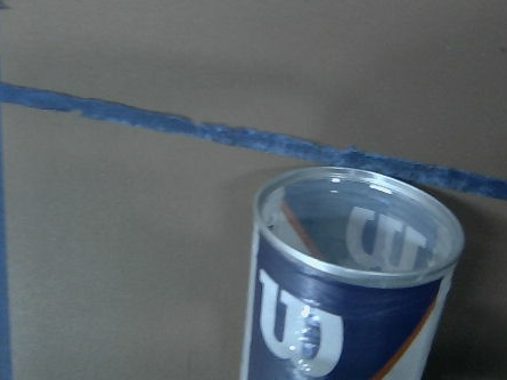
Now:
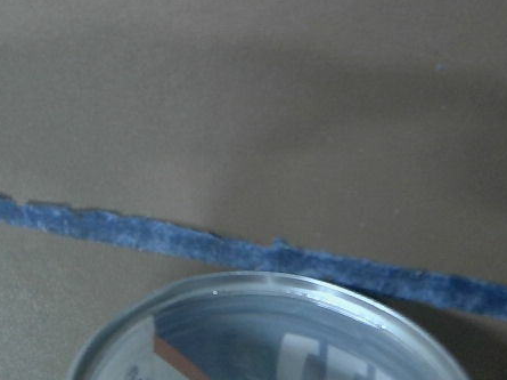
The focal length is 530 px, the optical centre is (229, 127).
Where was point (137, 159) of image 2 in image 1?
[271, 97]
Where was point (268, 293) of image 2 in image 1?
[343, 177]
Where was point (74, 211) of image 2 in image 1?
[230, 128]
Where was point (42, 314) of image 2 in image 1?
[201, 193]
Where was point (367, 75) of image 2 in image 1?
[406, 52]
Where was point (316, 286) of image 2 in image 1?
[371, 173]
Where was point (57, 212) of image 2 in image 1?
[219, 129]
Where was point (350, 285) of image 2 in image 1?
[391, 175]
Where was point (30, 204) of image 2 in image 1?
[202, 124]
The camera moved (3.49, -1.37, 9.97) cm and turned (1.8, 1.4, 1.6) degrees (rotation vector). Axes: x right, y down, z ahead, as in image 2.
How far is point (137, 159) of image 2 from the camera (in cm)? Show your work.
Same point in image 1: (271, 97)
Lens distortion: small
With the camera's turn undone = (271, 97) rotated by (-1.8, -1.4, -1.6) degrees = (257, 113)
Shift in x = 257 - 137 = 120 px
Pixels from centre = 257 - 229 = 28 px
Depth = (focal length × move right - pixels from centre × move ahead) / shift = (530 × 3.49 - 28 × 9.97) / 120 = (1849.7 - 279.16) / 120 = 1570.54 / 120 = 13.1 cm
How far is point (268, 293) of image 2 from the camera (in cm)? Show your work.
Same point in image 1: (343, 177)
Lens distortion: small
With the camera's turn undone = (343, 177) rotated by (-1.8, -1.4, -1.6) degrees = (331, 191)
Shift in y = 191 - 293 = -102 px
Pixels from centre = 191 - 127 = 64 px
Depth = (focal length × move down - pixels from centre × move ahead) / shift = (530 × (-1.37) - 64 × 9.97) / (-102) = (-726.1 - 638.08) / (-102) = -1364.18 / (-102) = 13.4 cm
